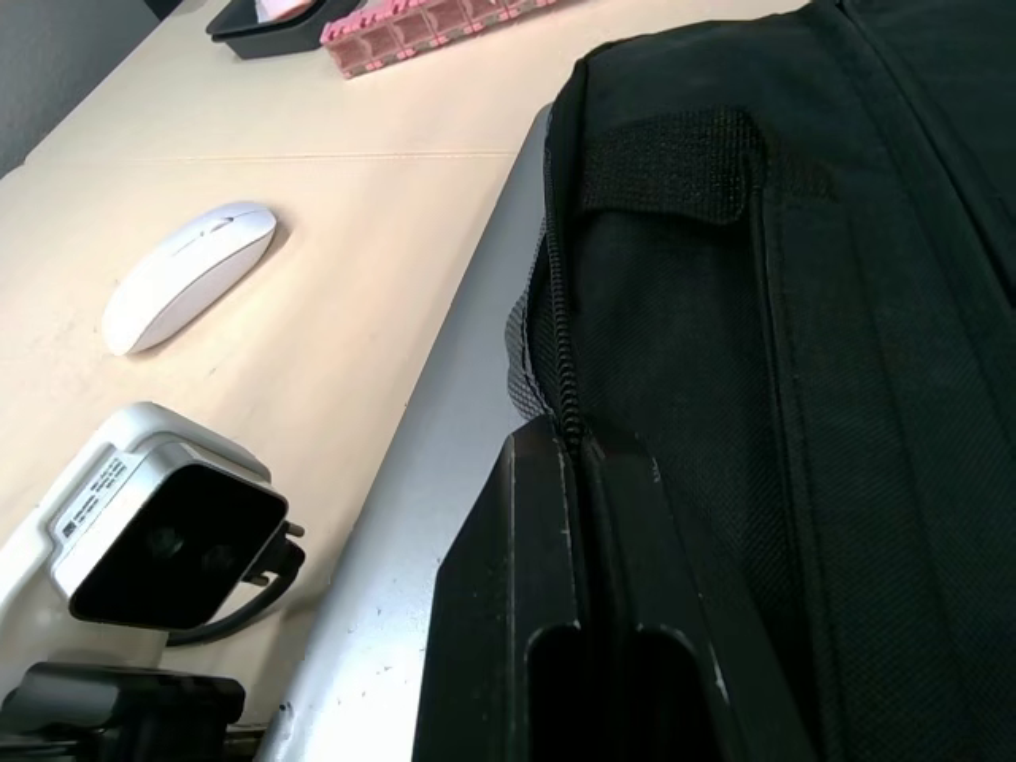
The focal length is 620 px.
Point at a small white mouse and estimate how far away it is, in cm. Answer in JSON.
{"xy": [196, 265], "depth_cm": 32.7}
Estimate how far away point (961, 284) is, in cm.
11.8
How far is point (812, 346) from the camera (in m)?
0.10
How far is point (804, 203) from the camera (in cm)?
12.7
